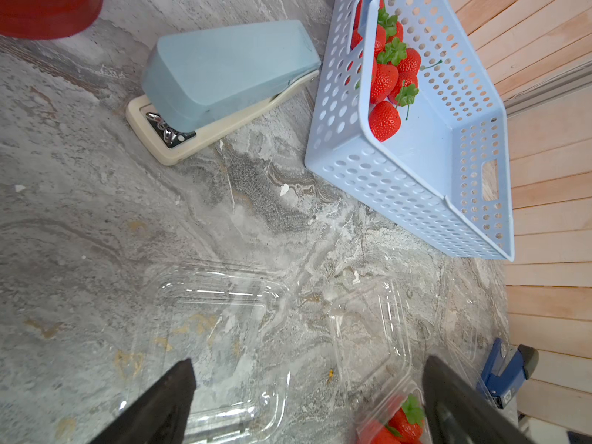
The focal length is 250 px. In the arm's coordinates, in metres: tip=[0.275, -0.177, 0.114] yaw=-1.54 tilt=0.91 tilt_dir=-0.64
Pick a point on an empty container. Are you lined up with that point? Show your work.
Empty container: pixel (220, 292)
Going straight down, the gripper lands at: (217, 328)
Error right in the image: about 0.000 m
Error up in the image: about 0.023 m
Image right, in the arm's axes = (cos(yaw), sin(yaw)) = (cos(-1.54), sin(-1.54)) = (0.031, -1.000)
Image up, in the arm's axes = (-sin(yaw), cos(yaw)) = (1.000, 0.031)
Move = error right * image right + error up * image up = 0.000 * (0.031, -1.000) + 0.023 * (1.000, 0.031) = (0.023, 0.001) m
New position = tip + move = (0.275, -0.177) + (0.023, 0.001) = (0.298, -0.176) m
Length of the move = sqrt(0.023^2 + 0.001^2) = 0.023 m
Lined up (within 0.02 m)? 0.023 >= 0.02, so no
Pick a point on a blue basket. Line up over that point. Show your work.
Blue basket: pixel (400, 184)
Going straight down, the gripper lands at: (217, 328)
Error right in the image: about 0.134 m
Error up in the image: about 0.110 m
Image right, in the arm's axes = (cos(yaw), sin(yaw)) = (cos(-1.54), sin(-1.54)) = (0.031, -1.000)
Image up, in the arm's axes = (-sin(yaw), cos(yaw)) = (1.000, 0.031)
Move = error right * image right + error up * image up = 0.134 * (0.031, -1.000) + 0.110 * (1.000, 0.031) = (0.114, -0.131) m
New position = tip + move = (0.275, -0.177) + (0.114, -0.131) = (0.389, -0.308) m
Length of the move = sqrt(0.114^2 + (-0.131)^2) = 0.174 m
Already lined up (within 0.02 m)? 0.174 >= 0.02, so no
